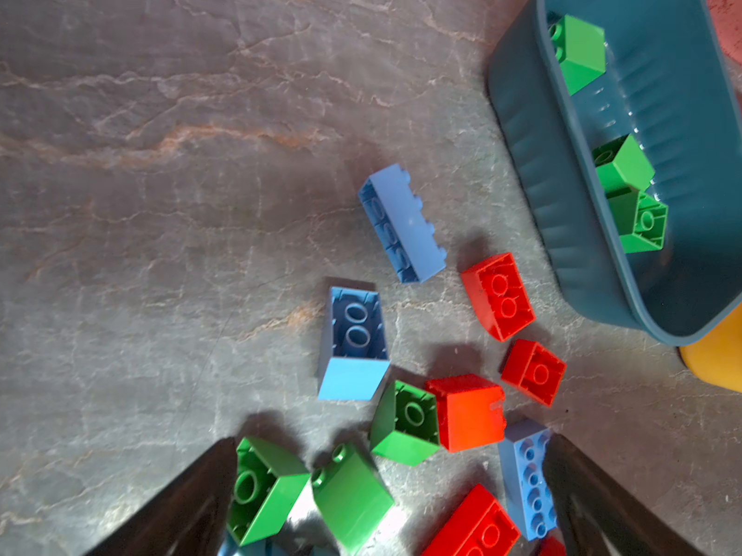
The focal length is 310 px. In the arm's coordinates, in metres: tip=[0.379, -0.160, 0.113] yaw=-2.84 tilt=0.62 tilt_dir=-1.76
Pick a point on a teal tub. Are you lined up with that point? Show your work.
Teal tub: pixel (550, 192)
Where the gripper would land if lowered straight down: (339, 388)
Gap right in the picture ≈ 0.141 m
Gap up in the picture ≈ 0.113 m
Picture right, in the arm's axes = (cos(yaw), sin(yaw)) = (cos(-2.84), sin(-2.84)) = (-0.955, -0.297)
Picture up, in the arm's axes = (-sin(yaw), cos(yaw)) = (0.297, -0.955)
Move = gap right × picture right + gap up × picture up = 0.141 × (-0.955, -0.297) + 0.113 × (0.297, -0.955) = (-0.101, -0.150) m
Target = tip + move = (0.379, -0.160) + (-0.101, -0.150) = (0.278, -0.310) m
Distance to move = √((-0.101)² + (-0.150)²) = 0.181 m
Lined up (within 0.02 m)? 0.181 ≥ 0.02, so no
